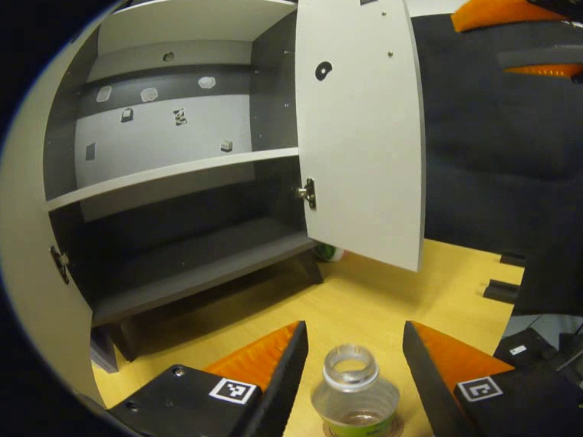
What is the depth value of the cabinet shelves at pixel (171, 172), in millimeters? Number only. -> 308
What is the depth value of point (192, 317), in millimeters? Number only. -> 478
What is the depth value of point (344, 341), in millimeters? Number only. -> 355
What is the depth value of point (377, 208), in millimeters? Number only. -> 313
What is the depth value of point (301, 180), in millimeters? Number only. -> 446
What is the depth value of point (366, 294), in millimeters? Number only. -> 470
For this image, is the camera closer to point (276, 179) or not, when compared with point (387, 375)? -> No
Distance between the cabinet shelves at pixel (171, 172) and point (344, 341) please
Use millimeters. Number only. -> 393
